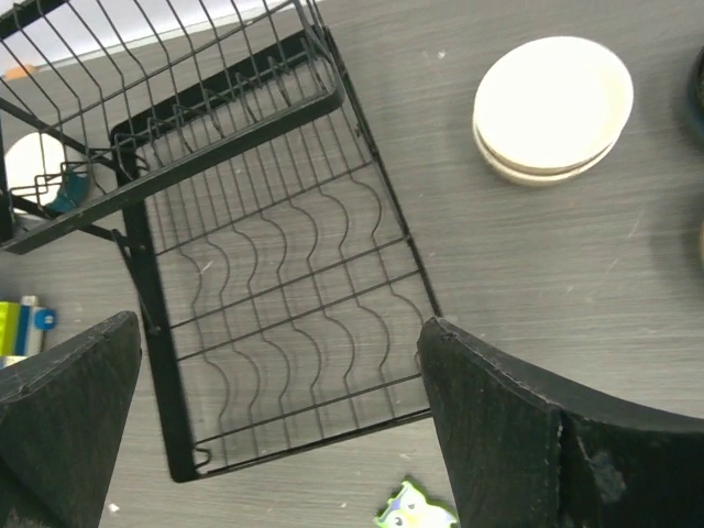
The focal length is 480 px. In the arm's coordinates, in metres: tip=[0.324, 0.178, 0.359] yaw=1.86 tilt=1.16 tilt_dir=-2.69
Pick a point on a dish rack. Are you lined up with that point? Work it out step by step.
Dish rack: pixel (318, 310)
Where the gripper would land, going straight down: (408, 374)
Offset right in the picture ≈ -0.086 m
Offset up in the picture ≈ 0.066 m
Picture right, in the arm's axes = (cos(yaw), sin(yaw)) = (cos(1.86), sin(1.86)) = (-0.285, 0.958)
Picture up, in the arm's axes = (-sin(yaw), cos(yaw)) = (-0.958, -0.285)
Move = offset right × picture right + offset up × picture up = -0.086 × (-0.285, 0.958) + 0.066 × (-0.958, -0.285) = (-0.039, -0.101) m
Goal = tip + move = (0.324, 0.178) + (-0.039, -0.101) = (0.285, 0.077) m
Length of the move = √((-0.039)² + (-0.101)²) = 0.108 m
Lined up (within 0.02 m)? 0.108 ≥ 0.02, so no
